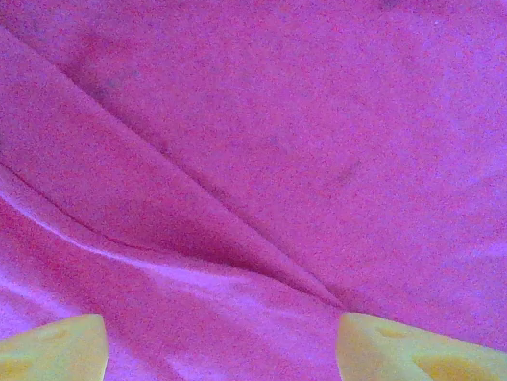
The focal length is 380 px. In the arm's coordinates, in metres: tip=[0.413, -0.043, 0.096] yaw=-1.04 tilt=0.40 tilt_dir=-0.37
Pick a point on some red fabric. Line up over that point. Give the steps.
Red fabric: pixel (222, 156)
Where the gripper would land: (166, 239)
Offset right in the picture ≈ 0.026 m
Offset up in the picture ≈ 0.034 m
Picture right, in the arm's axes = (cos(yaw), sin(yaw)) = (cos(-1.04), sin(-1.04)) = (0.506, -0.862)
Picture up, in the arm's axes = (-sin(yaw), cos(yaw)) = (0.862, 0.506)
Move = offset right * picture right + offset up * picture up = 0.026 * (0.506, -0.862) + 0.034 * (0.862, 0.506) = (0.042, -0.005) m
Target = tip + move = (0.413, -0.043) + (0.042, -0.005) = (0.455, -0.048) m
Distance to move = sqrt(0.042^2 + (-0.005)^2) = 0.042 m
Already lined up (within 0.02 m)? 0.042 >= 0.02, so no
